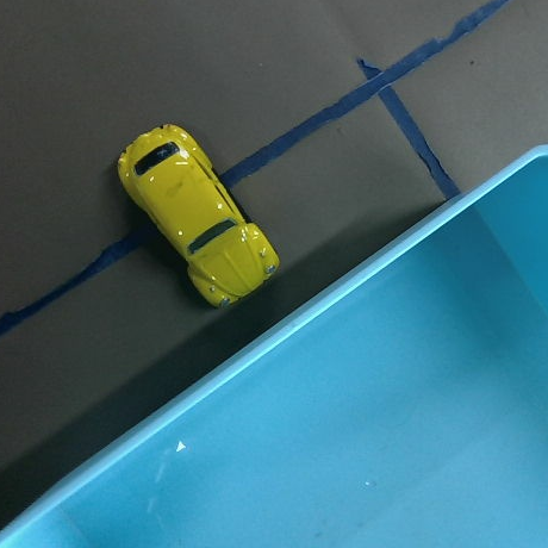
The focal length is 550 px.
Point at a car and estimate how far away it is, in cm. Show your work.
Location: (168, 178)
Edges: (139, 135), (252, 291)
Size in the image = √((252 - 139)² + (291 - 135)²) = 193 px
Physical size ≈ 10.5 cm
Depth = focal length · physical size / size in the image = 550 · 10.5 / 193 = 29.9 cm
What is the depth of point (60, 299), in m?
0.326
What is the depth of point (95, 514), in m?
0.322
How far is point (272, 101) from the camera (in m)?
0.338
